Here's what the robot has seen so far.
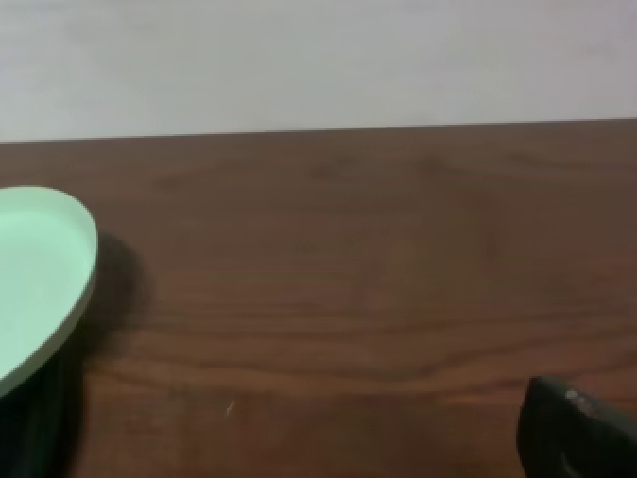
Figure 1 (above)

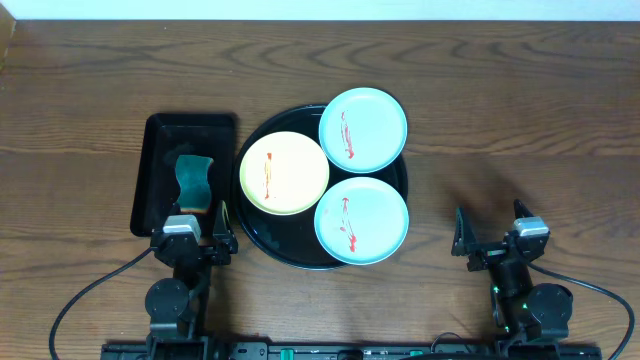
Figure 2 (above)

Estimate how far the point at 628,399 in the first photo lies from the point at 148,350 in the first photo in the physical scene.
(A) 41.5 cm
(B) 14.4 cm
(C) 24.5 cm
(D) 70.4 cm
C
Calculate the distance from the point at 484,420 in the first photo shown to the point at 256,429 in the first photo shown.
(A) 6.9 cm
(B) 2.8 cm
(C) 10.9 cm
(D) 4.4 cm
C
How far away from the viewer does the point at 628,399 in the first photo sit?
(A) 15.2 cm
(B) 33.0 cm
B
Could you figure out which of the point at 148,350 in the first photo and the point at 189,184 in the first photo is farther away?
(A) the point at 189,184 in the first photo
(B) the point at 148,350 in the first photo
A
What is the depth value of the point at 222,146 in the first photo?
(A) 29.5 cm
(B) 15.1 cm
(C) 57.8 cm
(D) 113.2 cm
C
